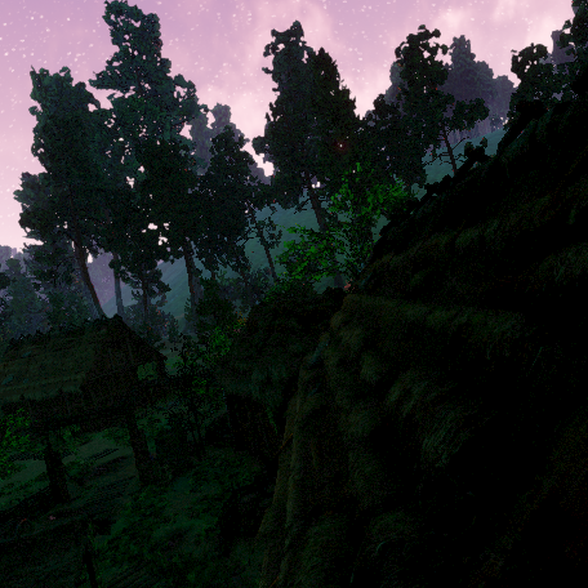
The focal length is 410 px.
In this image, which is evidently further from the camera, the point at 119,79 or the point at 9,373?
the point at 119,79

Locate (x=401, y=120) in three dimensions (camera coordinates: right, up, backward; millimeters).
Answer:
(15050, 24028, -56476)

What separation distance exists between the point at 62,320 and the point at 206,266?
23.6 meters

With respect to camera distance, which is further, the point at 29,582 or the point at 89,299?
the point at 89,299

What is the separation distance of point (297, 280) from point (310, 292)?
243cm

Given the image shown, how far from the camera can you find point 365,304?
27.9 feet

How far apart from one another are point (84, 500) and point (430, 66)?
5953 centimetres

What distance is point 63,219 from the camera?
5861 cm

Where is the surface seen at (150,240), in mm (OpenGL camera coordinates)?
(-21138, 8008, -62492)

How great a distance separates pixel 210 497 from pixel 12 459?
2036 centimetres

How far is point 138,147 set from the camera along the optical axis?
58116 mm

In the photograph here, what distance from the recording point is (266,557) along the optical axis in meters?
4.96

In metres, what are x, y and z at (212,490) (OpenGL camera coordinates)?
(-3.03, -7.38, -15.65)

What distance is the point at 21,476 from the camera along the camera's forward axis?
77.9ft

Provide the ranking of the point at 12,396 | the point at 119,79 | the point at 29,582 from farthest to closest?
the point at 119,79, the point at 12,396, the point at 29,582

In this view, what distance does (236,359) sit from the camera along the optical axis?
18.2m

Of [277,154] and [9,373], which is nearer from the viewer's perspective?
[9,373]

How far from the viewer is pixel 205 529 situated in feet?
42.2

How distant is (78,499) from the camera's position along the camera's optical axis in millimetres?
18124

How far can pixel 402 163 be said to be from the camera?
58106 mm

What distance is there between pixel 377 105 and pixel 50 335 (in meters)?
48.3

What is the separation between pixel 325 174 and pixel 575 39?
1312 inches

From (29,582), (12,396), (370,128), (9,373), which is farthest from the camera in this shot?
(370,128)
